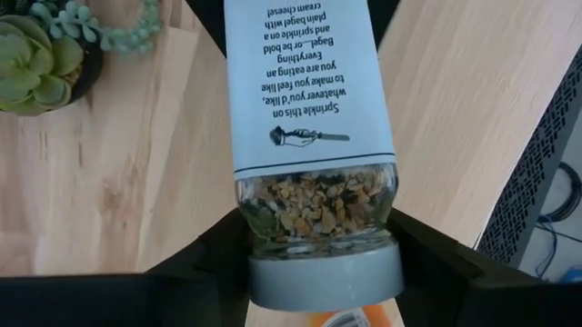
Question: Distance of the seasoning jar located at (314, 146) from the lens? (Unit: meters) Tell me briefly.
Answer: I'd say 0.075 m.

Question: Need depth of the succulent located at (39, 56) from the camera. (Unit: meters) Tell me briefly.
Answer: 0.193 m or so.

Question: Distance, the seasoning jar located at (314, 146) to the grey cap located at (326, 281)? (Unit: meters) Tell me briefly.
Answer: Best guess: 0.033 m.

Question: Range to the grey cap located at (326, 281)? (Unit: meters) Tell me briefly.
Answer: Somewhere near 0.069 m.

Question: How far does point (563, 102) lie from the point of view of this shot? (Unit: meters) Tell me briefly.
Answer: It's 0.537 m away.

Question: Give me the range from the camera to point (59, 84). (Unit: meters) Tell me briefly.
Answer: Roughly 0.204 m.

